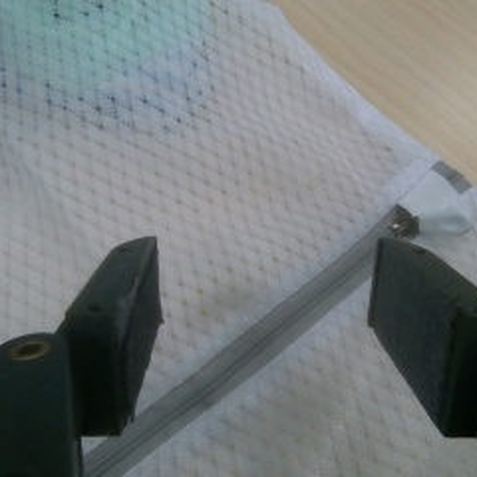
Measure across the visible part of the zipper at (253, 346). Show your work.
Physical span ≈ 1.3 cm
Endpoints: (243, 334), (265, 362)
Span in pixels = sqrt((265 - 243)^2 + (362 - 334)^2) = 36 px
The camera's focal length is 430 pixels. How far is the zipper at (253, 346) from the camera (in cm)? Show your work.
Distance = focal length * physical span / span in pixels = 430 * 1.3 / 36 = 15.5 cm
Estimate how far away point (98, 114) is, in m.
0.19
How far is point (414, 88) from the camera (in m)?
0.22
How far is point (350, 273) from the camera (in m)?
0.18
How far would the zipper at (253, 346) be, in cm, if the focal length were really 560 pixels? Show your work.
Distance = focal length * physical span / span in pixels = 560 * 1.3 / 36 = 20.2 cm
